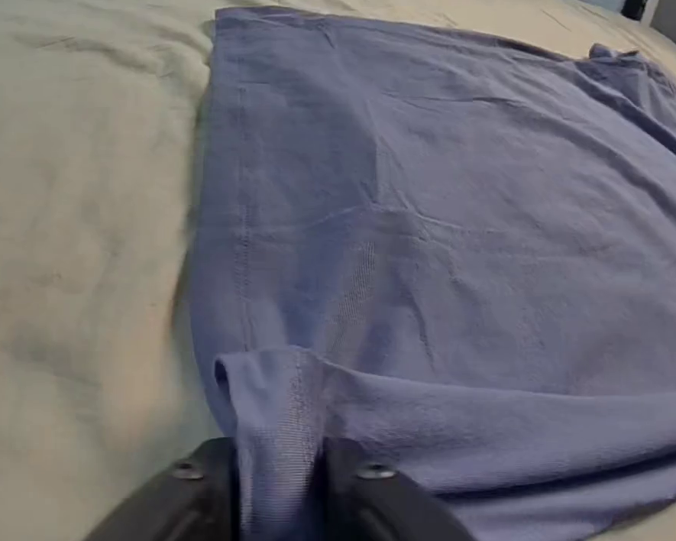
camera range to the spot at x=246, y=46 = 29 centimeters
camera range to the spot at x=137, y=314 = 14 centimeters
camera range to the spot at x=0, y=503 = 9 centimeters
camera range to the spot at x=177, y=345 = 14 centimeters
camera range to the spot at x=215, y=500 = 8 centimeters
